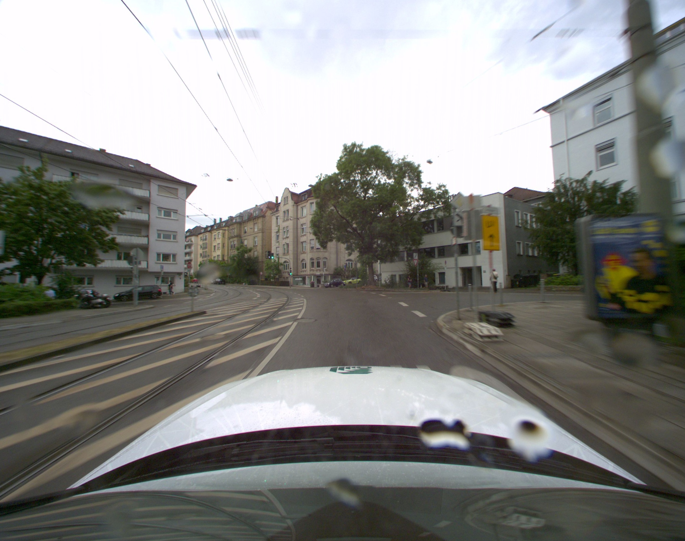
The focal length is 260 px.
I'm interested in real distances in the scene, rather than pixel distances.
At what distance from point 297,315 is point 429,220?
23002 millimetres

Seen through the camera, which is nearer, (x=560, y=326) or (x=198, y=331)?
(x=560, y=326)

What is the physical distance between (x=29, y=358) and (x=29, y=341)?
12.3ft

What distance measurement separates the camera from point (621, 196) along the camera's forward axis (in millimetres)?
19345

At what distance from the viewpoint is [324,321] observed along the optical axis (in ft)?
27.4

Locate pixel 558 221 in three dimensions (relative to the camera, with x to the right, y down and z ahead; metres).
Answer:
(17.78, -3.93, 21.60)

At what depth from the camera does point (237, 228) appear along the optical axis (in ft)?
237

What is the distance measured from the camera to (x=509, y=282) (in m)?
26.0

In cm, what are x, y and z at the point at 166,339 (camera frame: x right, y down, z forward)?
(-455, 174, 646)

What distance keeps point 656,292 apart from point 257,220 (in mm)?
70058

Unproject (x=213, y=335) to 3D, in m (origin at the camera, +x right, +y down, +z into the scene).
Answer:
(-3.54, 1.73, 6.78)

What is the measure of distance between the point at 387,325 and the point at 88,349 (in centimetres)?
714

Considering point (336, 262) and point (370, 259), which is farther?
point (336, 262)

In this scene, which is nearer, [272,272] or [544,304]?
[544,304]

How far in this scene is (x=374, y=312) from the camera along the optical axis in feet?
33.0

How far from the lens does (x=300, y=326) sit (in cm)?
767

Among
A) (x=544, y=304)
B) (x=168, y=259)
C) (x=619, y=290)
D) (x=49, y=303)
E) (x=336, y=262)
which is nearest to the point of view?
(x=619, y=290)

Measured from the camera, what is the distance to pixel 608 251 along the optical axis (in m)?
4.49

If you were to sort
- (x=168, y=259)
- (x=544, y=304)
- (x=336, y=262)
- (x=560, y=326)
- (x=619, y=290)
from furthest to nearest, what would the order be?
(x=336, y=262), (x=168, y=259), (x=544, y=304), (x=560, y=326), (x=619, y=290)

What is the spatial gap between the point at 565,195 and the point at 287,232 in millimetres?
46434

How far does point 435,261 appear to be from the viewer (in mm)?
31446

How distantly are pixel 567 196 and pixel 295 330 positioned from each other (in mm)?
27524

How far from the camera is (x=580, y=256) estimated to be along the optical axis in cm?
457
